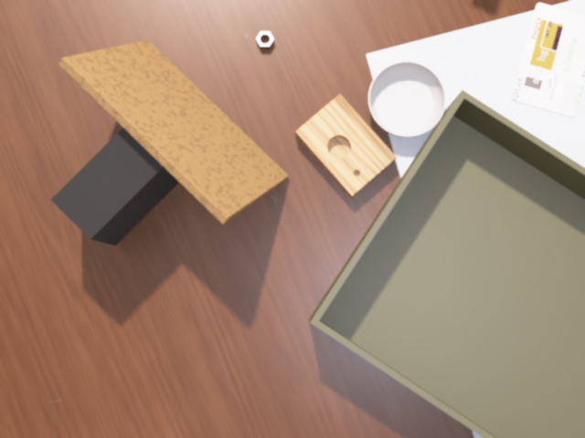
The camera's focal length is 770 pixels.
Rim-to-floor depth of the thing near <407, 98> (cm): 1.6 cm
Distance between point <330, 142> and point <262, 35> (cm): 10.6 cm
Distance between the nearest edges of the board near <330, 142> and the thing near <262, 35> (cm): 6.9 cm
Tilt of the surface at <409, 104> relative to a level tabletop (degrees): 0°
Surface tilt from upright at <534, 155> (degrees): 0°
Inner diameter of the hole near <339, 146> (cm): 1.9 cm
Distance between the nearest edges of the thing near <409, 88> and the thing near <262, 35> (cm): 8.9 cm
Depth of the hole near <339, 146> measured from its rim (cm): 0.9 cm
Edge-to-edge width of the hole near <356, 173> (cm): 0.6 cm
